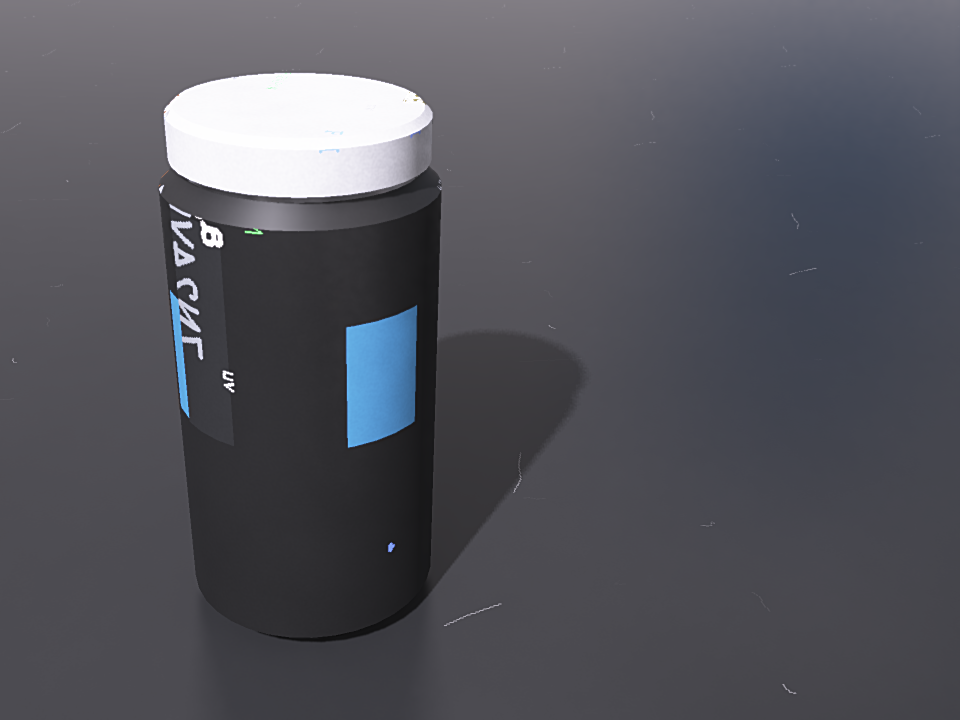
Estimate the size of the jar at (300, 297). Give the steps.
Real size ≈ 15.3 cm
Endpoints: (300, 73), (300, 638)
Size in pixels = 638 − 73 = 565 px
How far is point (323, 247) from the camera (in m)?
0.249
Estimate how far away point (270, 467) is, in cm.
27.6
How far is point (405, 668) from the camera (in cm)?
30.1
